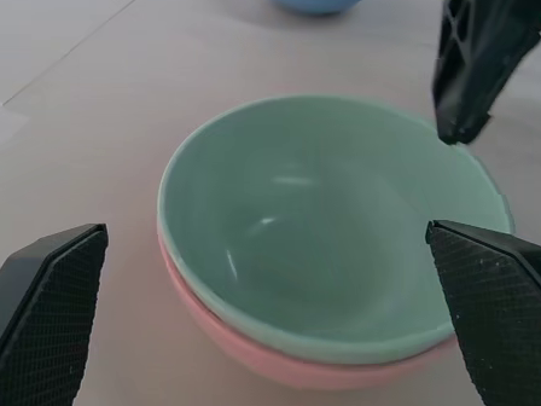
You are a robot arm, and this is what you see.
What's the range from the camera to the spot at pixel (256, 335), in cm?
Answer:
15.3
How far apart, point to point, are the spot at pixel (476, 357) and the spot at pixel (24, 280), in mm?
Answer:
77
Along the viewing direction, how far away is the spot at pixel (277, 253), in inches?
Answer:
9.4
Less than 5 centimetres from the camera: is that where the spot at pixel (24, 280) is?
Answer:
No.
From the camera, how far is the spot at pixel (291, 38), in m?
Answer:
0.415
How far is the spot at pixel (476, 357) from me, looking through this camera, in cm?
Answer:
8.7
